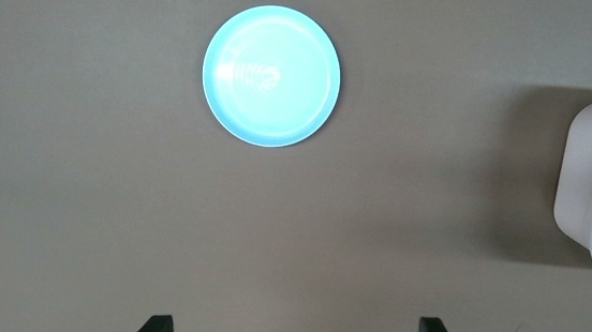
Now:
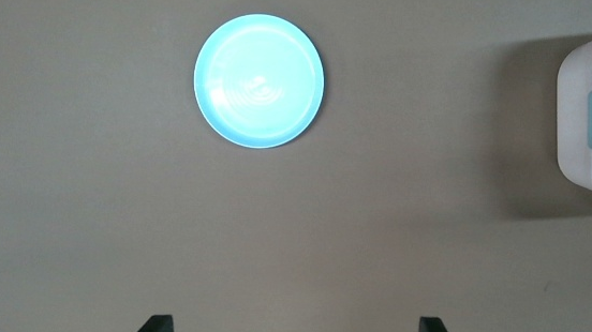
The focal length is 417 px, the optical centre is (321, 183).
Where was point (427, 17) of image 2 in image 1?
[454, 43]
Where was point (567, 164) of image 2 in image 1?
[564, 215]
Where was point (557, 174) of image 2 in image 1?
[550, 221]
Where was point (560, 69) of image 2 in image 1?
[574, 120]
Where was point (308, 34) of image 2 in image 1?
[331, 37]
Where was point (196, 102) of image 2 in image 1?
[202, 86]
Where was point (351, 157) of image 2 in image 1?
[352, 171]
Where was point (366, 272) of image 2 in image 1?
[346, 287]
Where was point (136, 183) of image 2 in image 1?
[123, 159]
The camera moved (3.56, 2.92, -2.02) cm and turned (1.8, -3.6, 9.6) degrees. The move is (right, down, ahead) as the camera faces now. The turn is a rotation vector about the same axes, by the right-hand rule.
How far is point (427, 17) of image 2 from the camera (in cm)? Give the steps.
Same point in image 1: (454, 43)
Lens distortion: small
Corrected for the turn = (454, 43) rotated by (-1.8, 3.6, -9.6) degrees = (457, 32)
Parallax in x = 457 - 427 = 30 px
Pixels from centre = 457 - 321 = 136 px
Depth = (focal length × move right - pixels from centre × move ahead) / parallax = (417 × 3.56 - 136 × (-2.02)) / 30 = (1484.52 - (-274.72)) / 30 = 1759.24 / 30 = 58.6 cm
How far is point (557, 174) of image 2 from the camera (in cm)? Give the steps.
Same point in image 1: (550, 221)
Lens distortion: small
Corrected for the turn = (550, 221) rotated by (-1.8, 3.6, -9.6) degrees = (590, 193)
Parallax in x = 590 - 557 = 33 px
Pixels from centre = 590 - 321 = 269 px
Depth = (focal length × move right - pixels from centre × move ahead) / parallax = (417 × 3.56 - 269 × (-2.02)) / 33 = (1484.52 - (-543.38)) / 33 = 2027.9 / 33 = 61.5 cm
